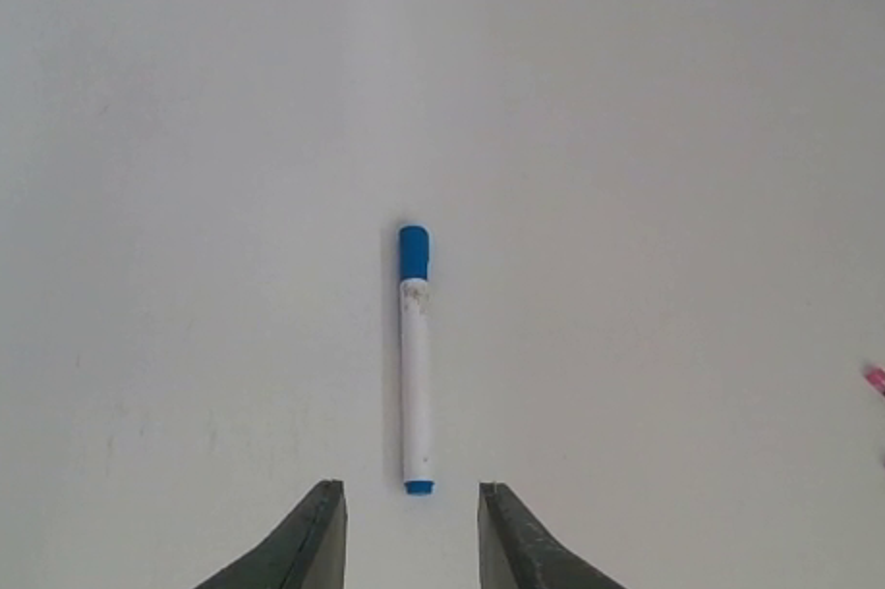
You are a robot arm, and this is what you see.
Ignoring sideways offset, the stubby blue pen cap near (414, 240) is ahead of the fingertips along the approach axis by 0.24 meters.
